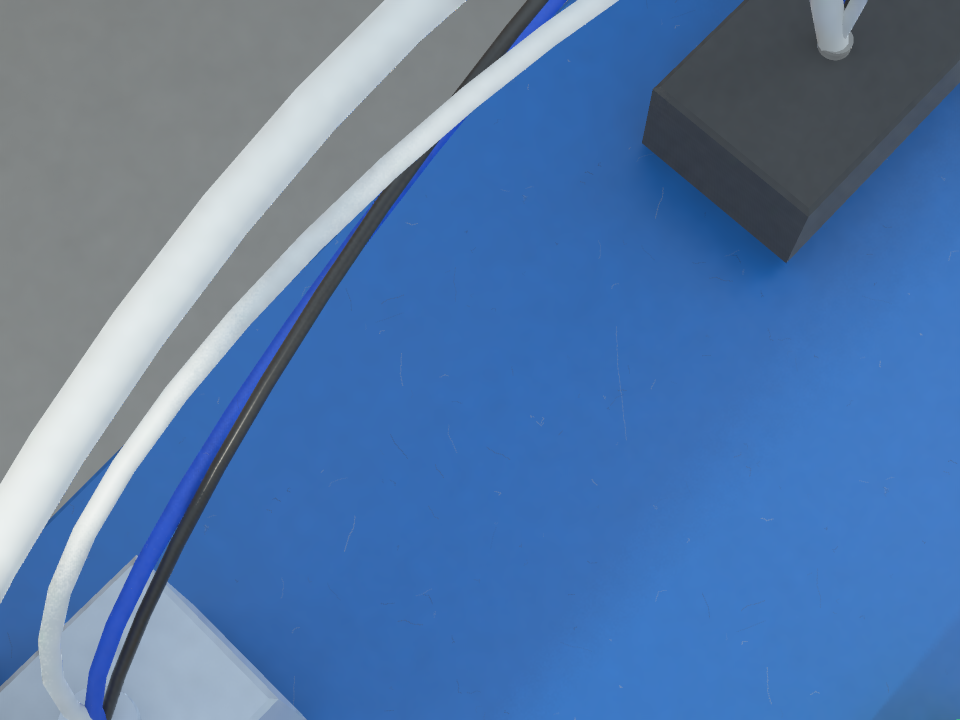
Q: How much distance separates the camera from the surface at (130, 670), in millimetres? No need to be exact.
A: 474
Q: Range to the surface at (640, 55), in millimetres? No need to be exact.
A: 658
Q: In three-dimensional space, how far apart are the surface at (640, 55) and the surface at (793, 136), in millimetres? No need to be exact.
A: 97
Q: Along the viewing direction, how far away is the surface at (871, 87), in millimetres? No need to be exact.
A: 595
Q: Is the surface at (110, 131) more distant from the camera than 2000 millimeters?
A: no
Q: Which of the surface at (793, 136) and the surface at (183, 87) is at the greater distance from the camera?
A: surface at (183, 87)
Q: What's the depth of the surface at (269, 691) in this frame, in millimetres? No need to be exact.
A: 473
